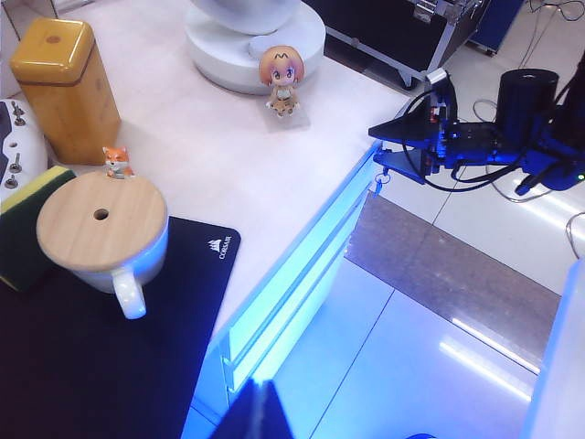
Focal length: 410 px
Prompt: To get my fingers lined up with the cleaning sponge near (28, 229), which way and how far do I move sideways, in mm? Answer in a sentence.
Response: The horizontal offset in the image from the tool tip to the cleaning sponge near (28, 229) is 236 millimetres to the left.

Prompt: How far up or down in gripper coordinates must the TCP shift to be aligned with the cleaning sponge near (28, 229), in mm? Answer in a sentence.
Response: For the arm to point straight at the cleaning sponge near (28, 229), its up/down shift in gripper coordinates is 108 millimetres down.

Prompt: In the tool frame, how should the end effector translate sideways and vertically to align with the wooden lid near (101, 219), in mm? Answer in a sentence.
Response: To line the gripper up with the wooden lid near (101, 219) in its own frame, it should move 166 millimetres to the left and 97 millimetres down.

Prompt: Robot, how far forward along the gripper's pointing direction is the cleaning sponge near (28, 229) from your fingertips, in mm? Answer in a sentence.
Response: The gripper's remaining advance to be level with the cleaning sponge near (28, 229) is 256 millimetres.

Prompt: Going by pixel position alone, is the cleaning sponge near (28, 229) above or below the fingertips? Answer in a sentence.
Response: The cleaning sponge near (28, 229) appears above the fingertips in the camera image.

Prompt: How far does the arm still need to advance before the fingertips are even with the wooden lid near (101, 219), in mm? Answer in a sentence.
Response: The remaining forward travel before the fingers are even with the wooden lid near (101, 219) is 253 millimetres.

